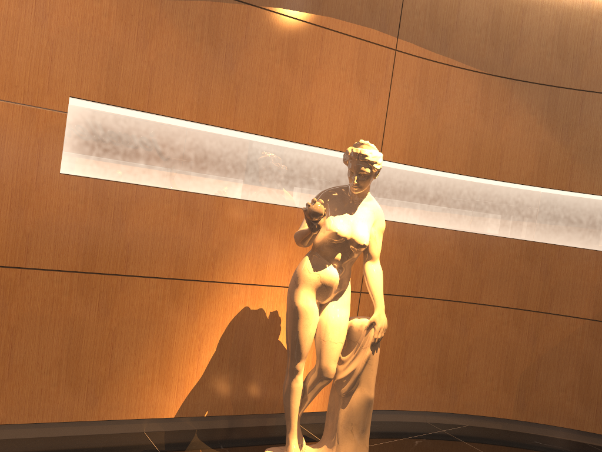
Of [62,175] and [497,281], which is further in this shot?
[497,281]

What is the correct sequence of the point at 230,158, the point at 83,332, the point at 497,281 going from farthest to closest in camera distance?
the point at 497,281 > the point at 230,158 > the point at 83,332

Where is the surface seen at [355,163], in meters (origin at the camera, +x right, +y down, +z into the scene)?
(0.28, -0.32, 2.66)

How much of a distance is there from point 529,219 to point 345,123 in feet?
5.26

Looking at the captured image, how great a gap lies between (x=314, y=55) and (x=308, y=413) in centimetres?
237

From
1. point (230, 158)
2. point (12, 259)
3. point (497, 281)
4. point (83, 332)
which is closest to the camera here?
point (12, 259)

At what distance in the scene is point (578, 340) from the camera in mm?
3876

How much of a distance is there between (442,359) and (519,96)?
201 cm

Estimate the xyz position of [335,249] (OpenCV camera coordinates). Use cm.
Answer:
(18, 13, 275)

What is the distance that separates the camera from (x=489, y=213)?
3.84 meters

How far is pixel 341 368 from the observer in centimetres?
289

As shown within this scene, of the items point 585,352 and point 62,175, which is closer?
point 62,175

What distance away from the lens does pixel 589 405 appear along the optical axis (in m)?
3.87

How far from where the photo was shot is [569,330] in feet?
12.7

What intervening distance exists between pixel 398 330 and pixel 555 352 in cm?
123

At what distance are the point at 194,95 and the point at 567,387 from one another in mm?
3373

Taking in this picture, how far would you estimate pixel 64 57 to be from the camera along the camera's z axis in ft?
8.88

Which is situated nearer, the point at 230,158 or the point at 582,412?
the point at 230,158

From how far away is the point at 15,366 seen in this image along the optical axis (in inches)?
108

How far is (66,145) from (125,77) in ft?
1.59

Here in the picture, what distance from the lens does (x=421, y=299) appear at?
3.76 m

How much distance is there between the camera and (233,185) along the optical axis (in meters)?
3.15

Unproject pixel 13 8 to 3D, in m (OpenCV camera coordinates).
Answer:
(-1.43, -1.08, 2.59)
